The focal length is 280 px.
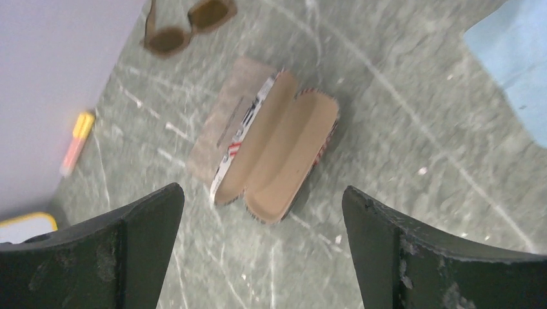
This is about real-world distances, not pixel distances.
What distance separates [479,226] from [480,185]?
38 millimetres

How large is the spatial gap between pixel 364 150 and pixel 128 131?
0.360 metres

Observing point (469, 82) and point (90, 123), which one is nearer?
point (469, 82)

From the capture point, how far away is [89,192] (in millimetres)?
466

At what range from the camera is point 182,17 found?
0.419 m

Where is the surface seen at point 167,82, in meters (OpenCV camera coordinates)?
(-0.159, -0.112, 0.420)

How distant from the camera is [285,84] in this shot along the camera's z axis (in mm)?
284

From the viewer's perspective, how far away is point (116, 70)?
0.466m

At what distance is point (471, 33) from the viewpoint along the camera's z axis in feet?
0.892

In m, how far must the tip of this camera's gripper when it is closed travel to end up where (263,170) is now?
0.195

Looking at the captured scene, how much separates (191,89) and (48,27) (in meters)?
0.206

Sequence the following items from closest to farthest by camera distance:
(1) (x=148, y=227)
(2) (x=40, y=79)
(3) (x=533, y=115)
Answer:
(1) (x=148, y=227) → (3) (x=533, y=115) → (2) (x=40, y=79)

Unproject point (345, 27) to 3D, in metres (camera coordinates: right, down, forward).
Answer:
(0.084, -0.150, 0.322)

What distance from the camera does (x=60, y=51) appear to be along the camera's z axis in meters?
0.401

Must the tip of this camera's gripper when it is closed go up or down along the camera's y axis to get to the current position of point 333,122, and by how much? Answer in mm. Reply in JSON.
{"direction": "up", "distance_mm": 53}

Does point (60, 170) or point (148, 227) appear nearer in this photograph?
point (148, 227)

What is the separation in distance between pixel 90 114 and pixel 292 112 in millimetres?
366

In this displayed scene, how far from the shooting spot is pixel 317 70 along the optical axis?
1.085 feet

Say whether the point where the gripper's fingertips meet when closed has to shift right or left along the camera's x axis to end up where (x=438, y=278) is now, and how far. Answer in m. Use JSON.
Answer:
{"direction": "right", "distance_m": 0.044}

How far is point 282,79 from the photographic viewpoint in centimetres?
27.6

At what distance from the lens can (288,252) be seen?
326 millimetres

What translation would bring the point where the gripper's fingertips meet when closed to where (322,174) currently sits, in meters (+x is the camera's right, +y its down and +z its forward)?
(0.063, 0.003, 0.169)

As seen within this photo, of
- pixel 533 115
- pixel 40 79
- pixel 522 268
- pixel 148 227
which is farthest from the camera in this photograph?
pixel 40 79

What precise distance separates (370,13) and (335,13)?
4.0 cm

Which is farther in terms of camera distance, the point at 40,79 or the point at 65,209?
the point at 65,209

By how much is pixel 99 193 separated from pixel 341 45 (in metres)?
0.436

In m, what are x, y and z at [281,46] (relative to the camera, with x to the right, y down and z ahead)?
(0.011, -0.140, 0.352)
